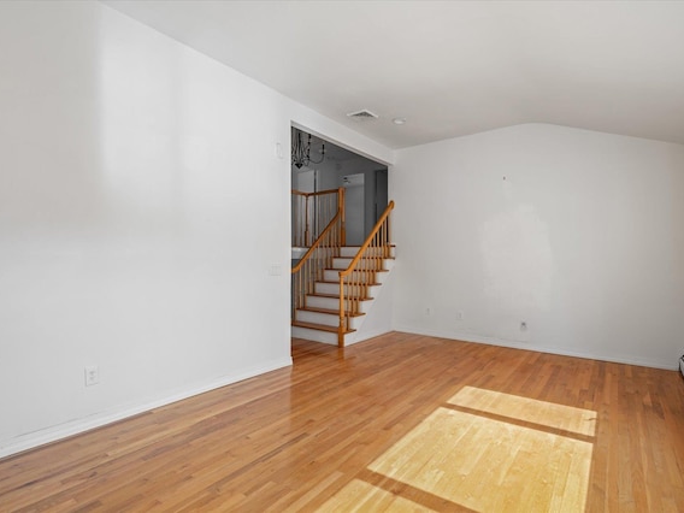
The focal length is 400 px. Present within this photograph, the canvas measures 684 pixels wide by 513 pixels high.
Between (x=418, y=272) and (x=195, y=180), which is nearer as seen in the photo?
(x=195, y=180)

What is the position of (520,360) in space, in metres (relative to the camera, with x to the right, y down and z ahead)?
(2.12, 1.23, 4.61)

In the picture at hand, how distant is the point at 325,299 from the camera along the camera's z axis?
19.6 ft

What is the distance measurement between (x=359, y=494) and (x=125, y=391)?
1997mm

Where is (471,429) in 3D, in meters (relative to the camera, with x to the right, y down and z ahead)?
(0.91, 1.21, 2.74)

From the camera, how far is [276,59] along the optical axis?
3534 mm

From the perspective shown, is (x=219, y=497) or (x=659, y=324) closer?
(x=219, y=497)

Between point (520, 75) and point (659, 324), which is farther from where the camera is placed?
point (659, 324)

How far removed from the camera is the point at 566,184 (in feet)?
16.0

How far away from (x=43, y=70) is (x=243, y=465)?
2758 mm

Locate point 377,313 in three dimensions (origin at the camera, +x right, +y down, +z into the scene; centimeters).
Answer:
(55, 87, 603)

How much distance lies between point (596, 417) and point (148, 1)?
443 cm

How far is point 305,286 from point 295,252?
82cm

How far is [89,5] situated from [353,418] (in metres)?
3.46

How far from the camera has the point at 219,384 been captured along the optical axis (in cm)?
369

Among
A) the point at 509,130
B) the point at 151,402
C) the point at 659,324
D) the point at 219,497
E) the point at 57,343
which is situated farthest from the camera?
the point at 509,130

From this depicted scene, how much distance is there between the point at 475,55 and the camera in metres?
3.22

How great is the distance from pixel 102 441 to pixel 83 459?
23 cm

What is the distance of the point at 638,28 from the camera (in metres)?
2.33

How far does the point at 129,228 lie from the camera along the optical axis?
305cm

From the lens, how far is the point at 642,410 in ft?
10.1

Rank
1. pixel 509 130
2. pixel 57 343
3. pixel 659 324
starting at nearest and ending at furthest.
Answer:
pixel 57 343, pixel 659 324, pixel 509 130

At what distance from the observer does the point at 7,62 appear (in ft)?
8.12
